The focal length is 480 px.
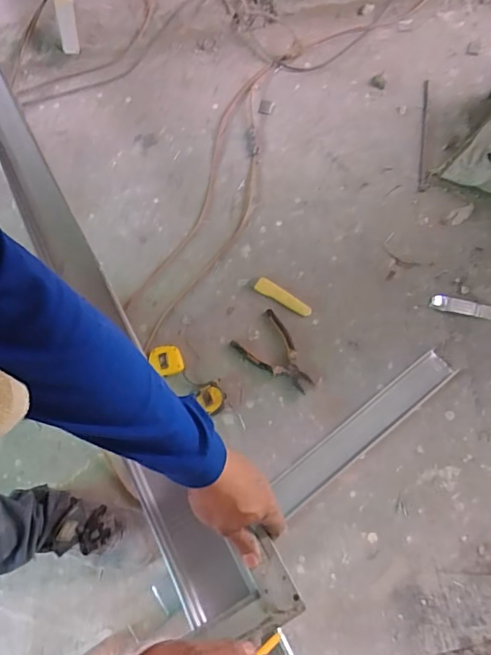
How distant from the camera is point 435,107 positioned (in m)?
1.218

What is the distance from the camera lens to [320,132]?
3.975ft

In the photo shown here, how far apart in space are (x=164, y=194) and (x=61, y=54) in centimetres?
50.1

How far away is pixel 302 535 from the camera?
93.2 centimetres

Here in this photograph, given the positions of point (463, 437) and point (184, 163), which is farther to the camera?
point (184, 163)

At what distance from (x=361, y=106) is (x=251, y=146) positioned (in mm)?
305

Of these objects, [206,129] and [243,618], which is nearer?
[243,618]

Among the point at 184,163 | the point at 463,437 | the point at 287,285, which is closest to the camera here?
the point at 463,437

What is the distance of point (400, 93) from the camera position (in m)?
1.228

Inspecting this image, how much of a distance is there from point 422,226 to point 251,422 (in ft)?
1.958

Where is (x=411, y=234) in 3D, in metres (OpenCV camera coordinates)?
(0.381, -0.215, 1.115)

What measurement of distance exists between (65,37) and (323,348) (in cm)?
102.2

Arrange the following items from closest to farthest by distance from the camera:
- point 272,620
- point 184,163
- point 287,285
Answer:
point 272,620
point 287,285
point 184,163

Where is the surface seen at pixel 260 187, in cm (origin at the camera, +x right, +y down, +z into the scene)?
(3.6, -33.6, 115.8)

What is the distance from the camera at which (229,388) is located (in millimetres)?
1032

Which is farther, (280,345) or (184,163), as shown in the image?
(184,163)

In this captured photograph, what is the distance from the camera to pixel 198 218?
1150 mm

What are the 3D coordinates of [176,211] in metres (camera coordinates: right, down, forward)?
(-0.166, -0.277, 1.160)

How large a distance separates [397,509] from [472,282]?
0.518m

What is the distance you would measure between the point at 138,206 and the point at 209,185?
17.9 cm

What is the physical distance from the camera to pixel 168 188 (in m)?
1.187

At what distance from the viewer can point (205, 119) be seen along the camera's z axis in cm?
123.7

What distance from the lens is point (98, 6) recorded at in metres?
1.281
